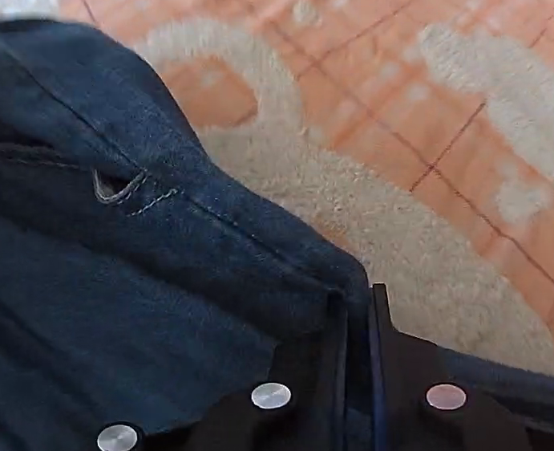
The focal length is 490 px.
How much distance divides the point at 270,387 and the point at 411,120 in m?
0.16

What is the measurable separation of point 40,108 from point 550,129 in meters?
0.22

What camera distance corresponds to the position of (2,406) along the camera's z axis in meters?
0.13

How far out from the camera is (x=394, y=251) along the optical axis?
176mm

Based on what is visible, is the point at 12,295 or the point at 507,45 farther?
the point at 507,45

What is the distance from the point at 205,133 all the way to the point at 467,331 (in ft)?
0.42

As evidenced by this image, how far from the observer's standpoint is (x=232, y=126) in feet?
0.67

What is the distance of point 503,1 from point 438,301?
0.23 metres

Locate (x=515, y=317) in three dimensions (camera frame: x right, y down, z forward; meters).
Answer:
(0.084, 0.035, 0.161)

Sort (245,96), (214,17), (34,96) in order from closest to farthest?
(34,96) → (245,96) → (214,17)

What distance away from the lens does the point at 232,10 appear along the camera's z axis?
249 mm

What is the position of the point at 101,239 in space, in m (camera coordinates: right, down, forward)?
(-0.052, 0.005, 0.139)

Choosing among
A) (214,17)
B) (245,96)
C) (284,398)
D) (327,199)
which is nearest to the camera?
(284,398)

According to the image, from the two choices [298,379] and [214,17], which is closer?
[298,379]

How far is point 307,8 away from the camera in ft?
0.83

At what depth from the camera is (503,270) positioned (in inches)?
6.75

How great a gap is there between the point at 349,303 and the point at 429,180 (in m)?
0.10

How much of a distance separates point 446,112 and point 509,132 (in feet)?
0.11

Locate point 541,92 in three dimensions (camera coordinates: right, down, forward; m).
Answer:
(0.140, -0.070, 0.228)

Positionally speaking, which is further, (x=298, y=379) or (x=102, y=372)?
(x=102, y=372)

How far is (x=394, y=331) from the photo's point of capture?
9.6 centimetres

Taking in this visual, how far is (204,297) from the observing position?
135 millimetres

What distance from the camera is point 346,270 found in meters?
0.12
